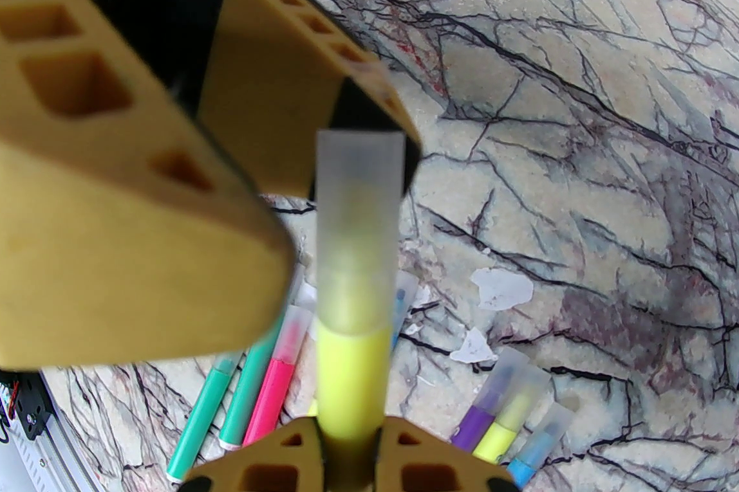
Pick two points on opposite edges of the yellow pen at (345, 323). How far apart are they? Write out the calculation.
Physical size ≈ 1.3 cm
Opposite edges: (318, 322), (390, 325)
Apparent size = √((390 − 318)² + (325 − 322)²) = 72 px
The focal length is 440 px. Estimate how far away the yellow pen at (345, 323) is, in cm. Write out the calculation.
Distance from the camera = focal length × physical size / apparent size = 440 × 1.3 / 72 = 7.9 cm
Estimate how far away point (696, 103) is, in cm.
21.7
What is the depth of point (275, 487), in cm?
6.6
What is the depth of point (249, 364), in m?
0.24
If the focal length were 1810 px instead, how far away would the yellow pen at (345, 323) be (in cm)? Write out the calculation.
Distance from the camera = focal length × physical size / apparent size = 1810 × 1.3 / 72 = 32.7 cm
